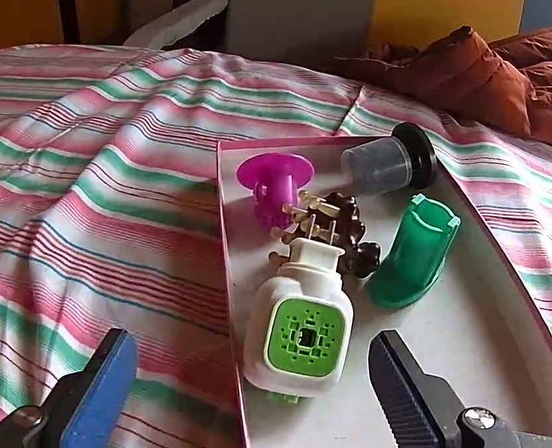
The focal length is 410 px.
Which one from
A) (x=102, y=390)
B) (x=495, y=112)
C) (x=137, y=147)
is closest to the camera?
(x=102, y=390)

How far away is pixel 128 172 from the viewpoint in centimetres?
34.6

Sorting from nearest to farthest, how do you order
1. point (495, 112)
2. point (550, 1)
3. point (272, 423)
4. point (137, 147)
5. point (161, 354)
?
1. point (272, 423)
2. point (161, 354)
3. point (137, 147)
4. point (495, 112)
5. point (550, 1)

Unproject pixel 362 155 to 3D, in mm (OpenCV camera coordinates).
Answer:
(67, -52, 307)

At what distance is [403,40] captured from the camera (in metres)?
0.905

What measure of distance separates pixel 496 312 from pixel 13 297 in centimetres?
33.5

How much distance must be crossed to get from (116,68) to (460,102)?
1.528 feet

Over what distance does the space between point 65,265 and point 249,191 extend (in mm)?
153

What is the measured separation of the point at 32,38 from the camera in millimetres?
878

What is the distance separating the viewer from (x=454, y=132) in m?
0.444

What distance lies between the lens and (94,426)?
0.259 ft

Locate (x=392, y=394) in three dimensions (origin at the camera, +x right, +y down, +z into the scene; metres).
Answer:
(0.031, 0.044, 0.096)

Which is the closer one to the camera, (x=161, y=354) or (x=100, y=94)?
(x=161, y=354)

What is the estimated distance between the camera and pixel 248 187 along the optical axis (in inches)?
12.12

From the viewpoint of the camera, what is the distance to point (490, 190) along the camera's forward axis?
361 mm

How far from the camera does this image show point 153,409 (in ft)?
0.630

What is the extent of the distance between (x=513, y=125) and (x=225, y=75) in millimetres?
373

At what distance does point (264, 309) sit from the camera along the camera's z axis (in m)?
0.190

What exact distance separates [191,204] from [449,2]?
2.884ft

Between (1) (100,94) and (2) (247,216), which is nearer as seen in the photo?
(2) (247,216)

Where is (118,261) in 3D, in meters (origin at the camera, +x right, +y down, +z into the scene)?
(-0.111, 0.027, 0.272)

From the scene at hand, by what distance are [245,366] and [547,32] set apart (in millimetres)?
827

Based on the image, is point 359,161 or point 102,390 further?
point 359,161
